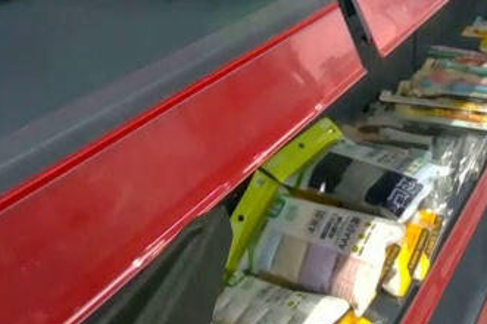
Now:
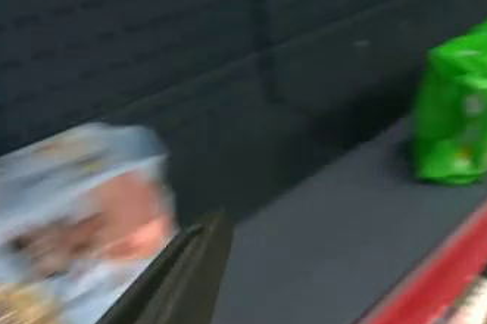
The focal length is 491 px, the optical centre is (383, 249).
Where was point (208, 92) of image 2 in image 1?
out of view
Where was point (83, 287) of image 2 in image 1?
out of view
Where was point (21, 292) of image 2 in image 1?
out of view
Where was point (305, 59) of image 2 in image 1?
out of view
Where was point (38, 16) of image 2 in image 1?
out of view
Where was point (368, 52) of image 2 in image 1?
out of view
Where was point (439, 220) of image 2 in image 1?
[226, 20]
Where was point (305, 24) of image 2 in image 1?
out of view
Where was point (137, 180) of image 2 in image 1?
out of view
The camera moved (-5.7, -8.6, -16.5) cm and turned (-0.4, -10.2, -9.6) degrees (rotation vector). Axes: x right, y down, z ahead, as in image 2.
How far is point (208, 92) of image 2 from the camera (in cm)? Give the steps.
Same point in image 1: out of view, so can't triangulate
Estimated depth ~ 52.2 cm
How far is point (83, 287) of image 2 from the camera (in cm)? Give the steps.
Same point in image 1: out of view, so can't triangulate
Estimated depth ~ 29.9 cm
